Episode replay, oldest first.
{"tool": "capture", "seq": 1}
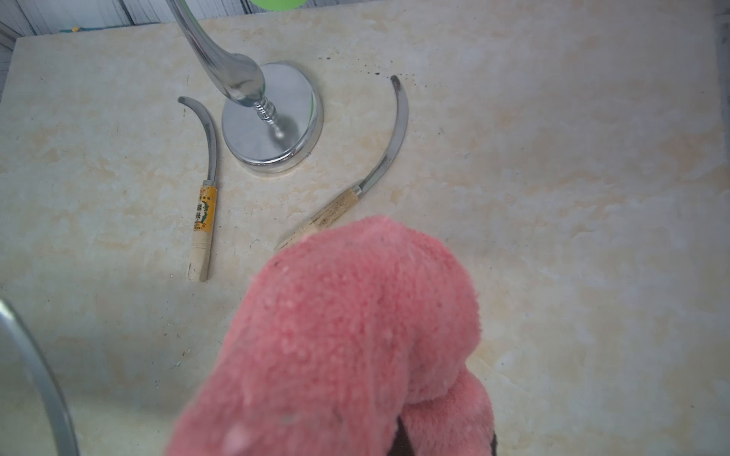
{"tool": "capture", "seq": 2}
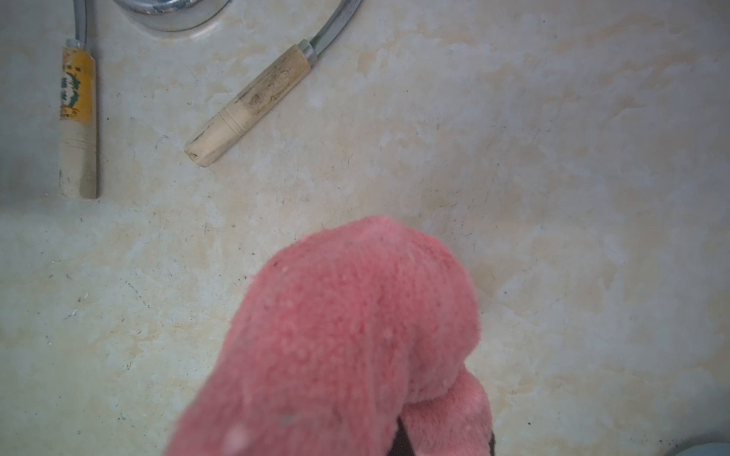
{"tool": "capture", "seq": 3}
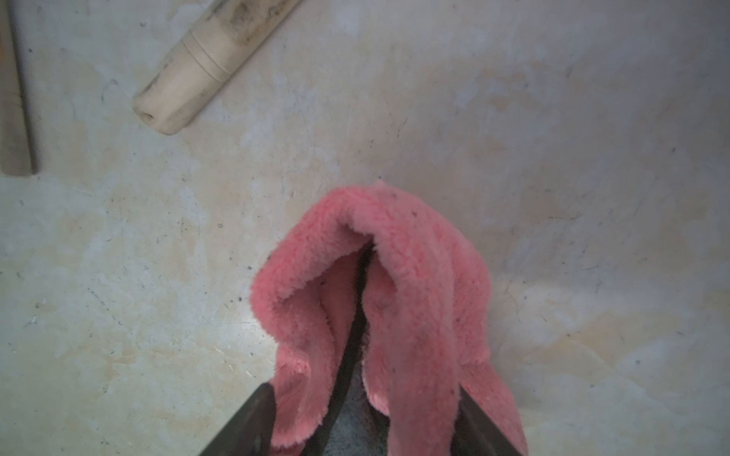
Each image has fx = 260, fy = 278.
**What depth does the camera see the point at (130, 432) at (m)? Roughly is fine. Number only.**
0.21

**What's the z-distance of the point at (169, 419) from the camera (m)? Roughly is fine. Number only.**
0.20

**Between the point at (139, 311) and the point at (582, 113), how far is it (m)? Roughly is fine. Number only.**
0.29

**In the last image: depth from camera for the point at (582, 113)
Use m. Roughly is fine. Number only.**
0.12

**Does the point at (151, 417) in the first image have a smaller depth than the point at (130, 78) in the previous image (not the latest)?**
no

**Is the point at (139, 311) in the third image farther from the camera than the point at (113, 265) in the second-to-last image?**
no

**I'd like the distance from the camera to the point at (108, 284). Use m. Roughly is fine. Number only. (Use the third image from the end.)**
0.39

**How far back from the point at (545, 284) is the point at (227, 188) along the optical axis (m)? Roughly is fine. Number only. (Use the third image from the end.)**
0.09

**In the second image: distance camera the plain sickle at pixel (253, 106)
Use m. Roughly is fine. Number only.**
0.22

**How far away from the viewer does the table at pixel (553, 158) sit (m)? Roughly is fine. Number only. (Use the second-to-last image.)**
0.21

